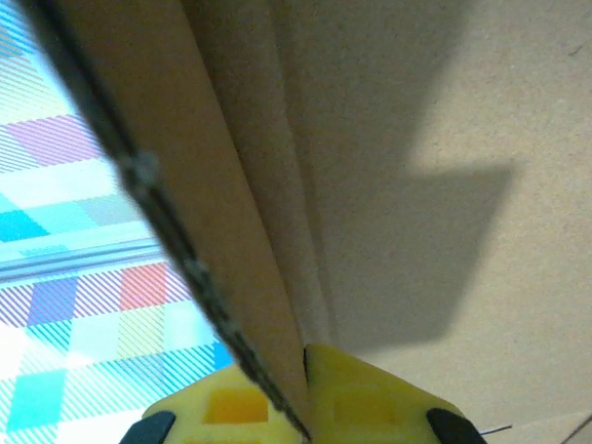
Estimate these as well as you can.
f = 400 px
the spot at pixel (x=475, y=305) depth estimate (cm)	13.1
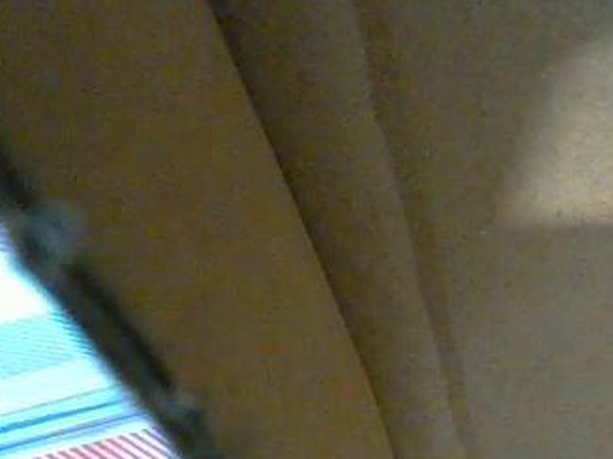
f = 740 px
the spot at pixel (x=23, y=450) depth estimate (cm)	78.8
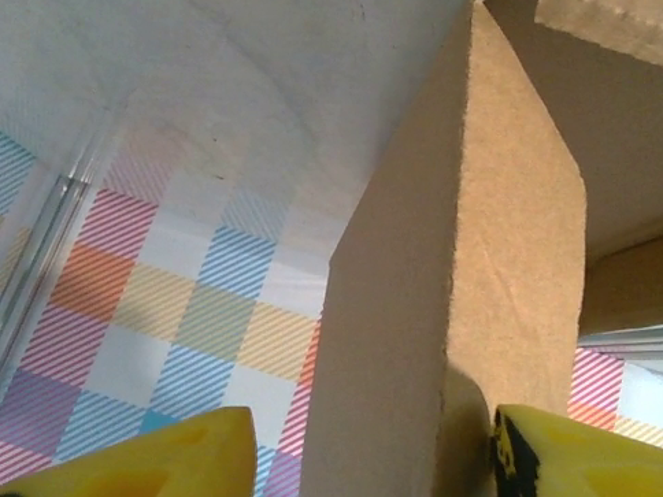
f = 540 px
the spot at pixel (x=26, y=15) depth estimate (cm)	29.5
